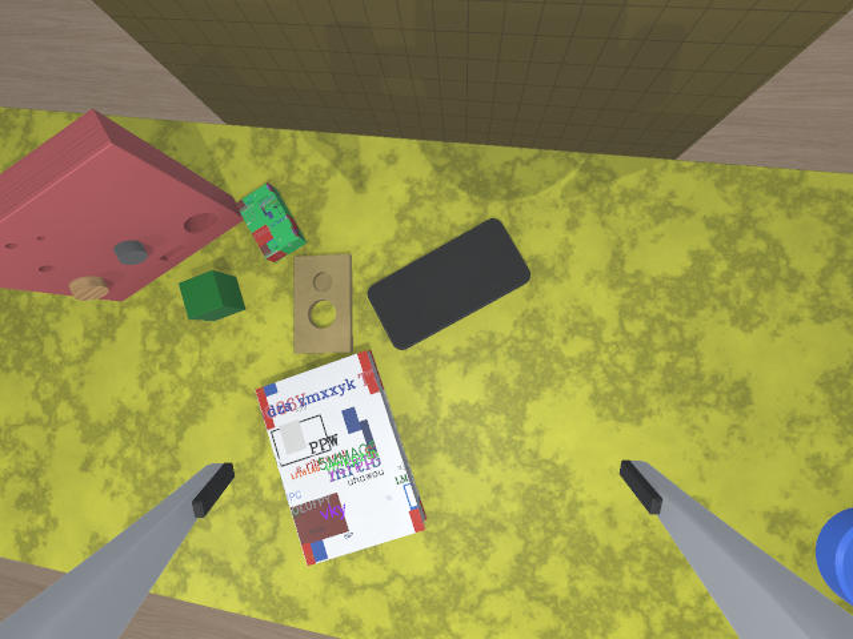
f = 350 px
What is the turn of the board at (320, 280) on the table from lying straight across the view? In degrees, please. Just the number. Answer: 89
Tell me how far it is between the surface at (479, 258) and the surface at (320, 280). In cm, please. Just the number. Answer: 17.0
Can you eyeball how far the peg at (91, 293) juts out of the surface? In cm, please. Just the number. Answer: 1.2
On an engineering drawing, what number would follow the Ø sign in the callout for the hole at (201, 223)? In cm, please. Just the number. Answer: 3.3
